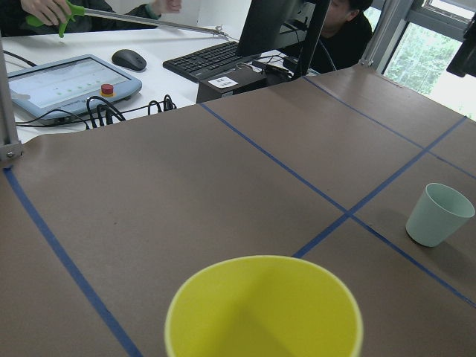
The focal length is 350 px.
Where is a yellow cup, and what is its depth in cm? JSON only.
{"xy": [316, 312], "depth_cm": 17.1}
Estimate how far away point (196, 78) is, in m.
1.035
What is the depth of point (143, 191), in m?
0.515
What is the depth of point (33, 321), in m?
0.341
